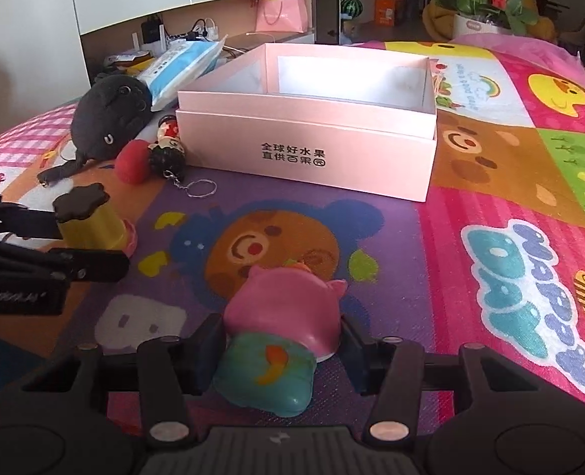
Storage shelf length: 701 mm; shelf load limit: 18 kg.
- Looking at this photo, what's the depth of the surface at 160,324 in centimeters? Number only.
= 19
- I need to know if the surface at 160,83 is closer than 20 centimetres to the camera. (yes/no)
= No
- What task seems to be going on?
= A gripper seems to be picking up a plush toy, perhaps to put it in the box.
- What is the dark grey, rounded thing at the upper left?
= It looks like a dark grey plush toy.
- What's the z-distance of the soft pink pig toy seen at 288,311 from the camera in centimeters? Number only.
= 12
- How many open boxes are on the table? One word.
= One.
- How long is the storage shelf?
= The storage shelf is 701 mm long.
